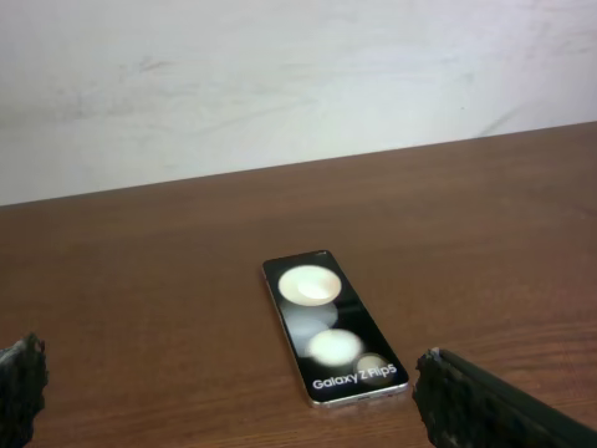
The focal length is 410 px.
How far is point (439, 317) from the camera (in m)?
0.325
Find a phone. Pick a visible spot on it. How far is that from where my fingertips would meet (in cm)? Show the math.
Where the fingertips would meet: at (235, 368), depth: about 9.5 cm
Phone: at (351, 367), depth: about 28.7 cm
Forward = object depth - fingertip depth = 28.7 - 9.5 = 19.2 cm
Right of the fingertips: about 8.1 cm
Down from the fingertips: about 6.8 cm
Straight-line distance = sqrt(forward^2 + right^2 + down^2) = sqrt(19.2^2 + 8.1^2 + 6.8^2) = 21.9 cm
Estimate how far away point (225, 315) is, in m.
0.356
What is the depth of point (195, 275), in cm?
41.2
